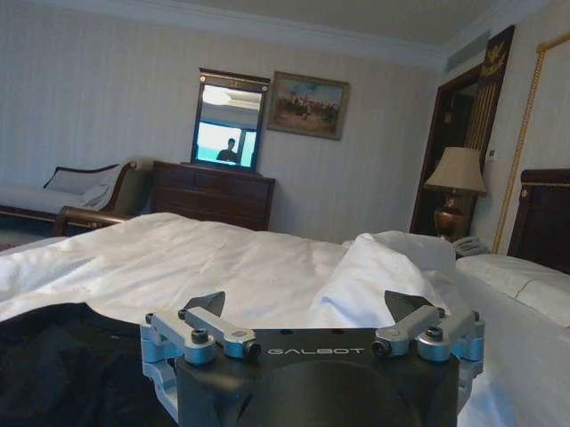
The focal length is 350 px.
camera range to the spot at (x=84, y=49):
3.65 m
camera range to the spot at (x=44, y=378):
0.40 m
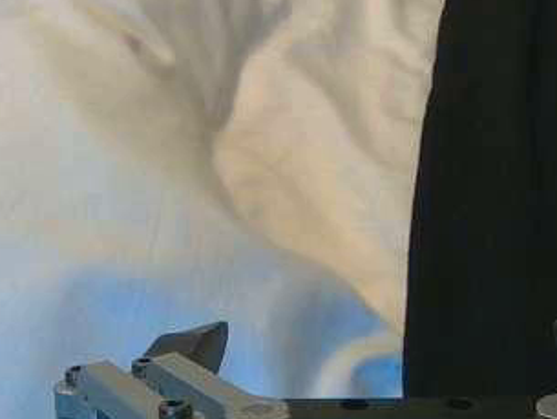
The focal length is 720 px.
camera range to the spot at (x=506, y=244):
0.32 m
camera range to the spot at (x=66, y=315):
0.25 m
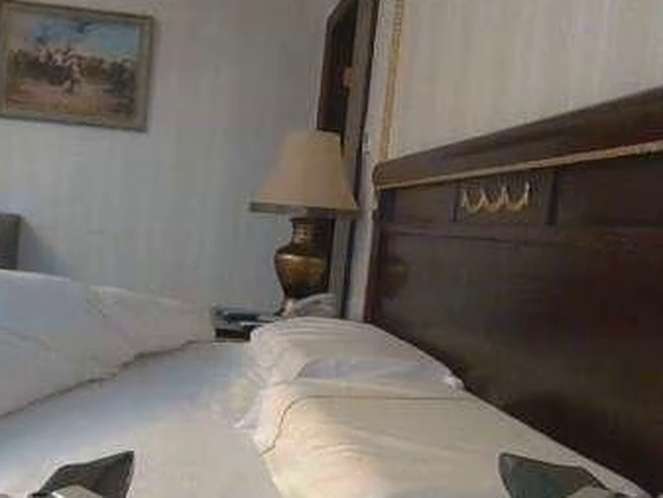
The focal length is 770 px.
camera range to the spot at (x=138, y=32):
4.11 m
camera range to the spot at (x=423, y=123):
2.37 m
